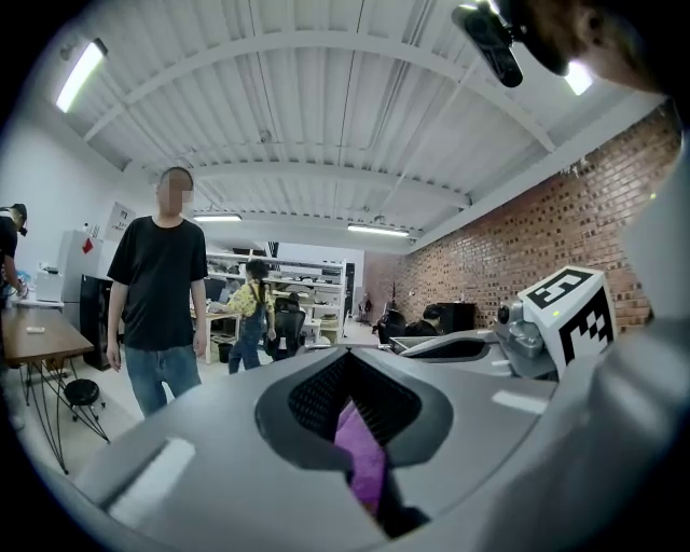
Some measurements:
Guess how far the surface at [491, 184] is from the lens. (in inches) 78.0 inches
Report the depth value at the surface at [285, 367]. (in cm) 7.6 centimeters
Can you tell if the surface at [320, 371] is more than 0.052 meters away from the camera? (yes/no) yes
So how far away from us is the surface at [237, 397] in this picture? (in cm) 4.9 centimeters
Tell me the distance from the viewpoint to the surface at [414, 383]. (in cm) 6.1 centimeters
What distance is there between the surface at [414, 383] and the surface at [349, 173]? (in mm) 2707 millimeters
